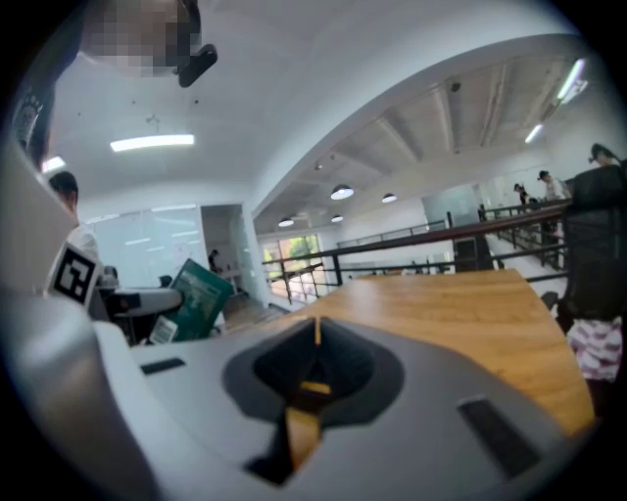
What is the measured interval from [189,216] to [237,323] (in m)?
2.201

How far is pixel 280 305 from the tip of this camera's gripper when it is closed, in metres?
2.788

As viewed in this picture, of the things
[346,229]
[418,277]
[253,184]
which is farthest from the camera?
[346,229]

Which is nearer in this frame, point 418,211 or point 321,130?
point 321,130

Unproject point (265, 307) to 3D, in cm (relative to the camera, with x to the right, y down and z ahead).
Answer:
(-110.4, 131.0, 289.5)

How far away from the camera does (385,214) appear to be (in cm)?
615.1

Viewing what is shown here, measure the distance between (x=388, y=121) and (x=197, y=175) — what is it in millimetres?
4556

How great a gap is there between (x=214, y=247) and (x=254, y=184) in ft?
9.554

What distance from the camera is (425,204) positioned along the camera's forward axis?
16.399ft

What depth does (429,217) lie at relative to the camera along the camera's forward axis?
4994 millimetres

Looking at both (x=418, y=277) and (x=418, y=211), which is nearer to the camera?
(x=418, y=277)

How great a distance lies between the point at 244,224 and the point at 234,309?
202.9cm

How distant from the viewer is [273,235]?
19.378ft

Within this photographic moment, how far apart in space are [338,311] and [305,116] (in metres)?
2.013

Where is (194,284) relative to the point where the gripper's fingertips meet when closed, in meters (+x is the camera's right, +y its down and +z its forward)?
(-0.173, 0.003, 0.068)

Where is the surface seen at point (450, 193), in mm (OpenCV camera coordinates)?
(4977, -2002, 4243)

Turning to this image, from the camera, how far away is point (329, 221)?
7.131 meters

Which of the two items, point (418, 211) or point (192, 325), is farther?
point (418, 211)

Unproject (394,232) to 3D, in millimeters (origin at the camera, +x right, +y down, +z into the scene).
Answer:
(3313, -604, 5945)

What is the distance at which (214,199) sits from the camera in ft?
8.305

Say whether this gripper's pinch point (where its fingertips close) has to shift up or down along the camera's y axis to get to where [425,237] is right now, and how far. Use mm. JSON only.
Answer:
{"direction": "up", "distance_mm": 116}

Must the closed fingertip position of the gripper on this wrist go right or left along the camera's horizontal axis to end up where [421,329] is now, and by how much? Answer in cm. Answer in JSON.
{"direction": "right", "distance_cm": 32.0}

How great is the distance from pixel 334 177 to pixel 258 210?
3468 millimetres

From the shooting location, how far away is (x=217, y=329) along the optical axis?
2126mm

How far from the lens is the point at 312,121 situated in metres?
1.348

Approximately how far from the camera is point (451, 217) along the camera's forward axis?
4.317 meters

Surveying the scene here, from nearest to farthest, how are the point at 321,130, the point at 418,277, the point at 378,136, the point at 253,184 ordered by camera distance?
1. the point at 418,277
2. the point at 321,130
3. the point at 253,184
4. the point at 378,136
